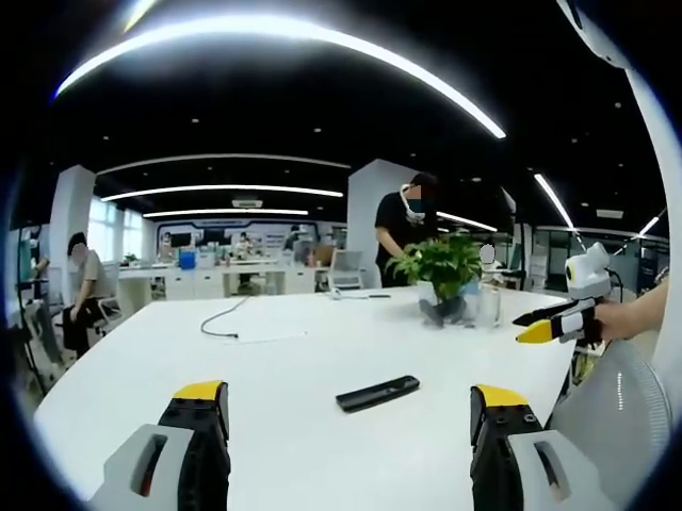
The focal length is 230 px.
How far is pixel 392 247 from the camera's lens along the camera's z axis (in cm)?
148.0

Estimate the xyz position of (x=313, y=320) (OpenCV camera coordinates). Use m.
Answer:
(-0.130, 0.150, 0.735)

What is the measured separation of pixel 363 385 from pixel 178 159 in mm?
4069

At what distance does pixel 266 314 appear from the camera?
785 millimetres

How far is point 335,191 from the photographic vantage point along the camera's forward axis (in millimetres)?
4584

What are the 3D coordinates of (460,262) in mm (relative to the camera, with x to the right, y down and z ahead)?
(377, -47, 723)

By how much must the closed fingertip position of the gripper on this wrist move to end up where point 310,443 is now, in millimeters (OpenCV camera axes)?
(-51, 162, 100)

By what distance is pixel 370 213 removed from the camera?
11.104ft

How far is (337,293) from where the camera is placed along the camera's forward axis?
1.09 metres

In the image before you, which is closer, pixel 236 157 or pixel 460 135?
pixel 460 135

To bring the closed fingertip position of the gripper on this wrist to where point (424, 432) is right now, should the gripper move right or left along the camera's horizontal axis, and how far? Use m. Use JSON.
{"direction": "right", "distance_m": 0.100}

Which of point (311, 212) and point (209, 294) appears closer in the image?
point (209, 294)

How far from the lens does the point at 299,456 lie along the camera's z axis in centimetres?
20.0

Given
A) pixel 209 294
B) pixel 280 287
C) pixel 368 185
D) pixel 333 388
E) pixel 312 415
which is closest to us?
pixel 312 415

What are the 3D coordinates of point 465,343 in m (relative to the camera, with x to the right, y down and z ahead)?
(0.305, 0.184, 0.541)

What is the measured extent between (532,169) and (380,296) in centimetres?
334.5

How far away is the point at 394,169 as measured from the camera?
128.25 inches

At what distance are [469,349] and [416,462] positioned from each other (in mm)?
382

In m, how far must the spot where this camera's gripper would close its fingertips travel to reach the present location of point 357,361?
0.37

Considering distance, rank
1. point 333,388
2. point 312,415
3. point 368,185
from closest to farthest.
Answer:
point 312,415
point 333,388
point 368,185

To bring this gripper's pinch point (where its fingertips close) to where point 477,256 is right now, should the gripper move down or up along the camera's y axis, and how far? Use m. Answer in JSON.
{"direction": "up", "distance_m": 0.126}

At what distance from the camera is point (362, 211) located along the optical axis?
3547 mm

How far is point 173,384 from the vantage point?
278 millimetres

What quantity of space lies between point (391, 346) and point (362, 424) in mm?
294

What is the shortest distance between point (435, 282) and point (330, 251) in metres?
2.42

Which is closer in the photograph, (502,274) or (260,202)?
(502,274)

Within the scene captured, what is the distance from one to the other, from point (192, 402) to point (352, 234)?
379.0cm
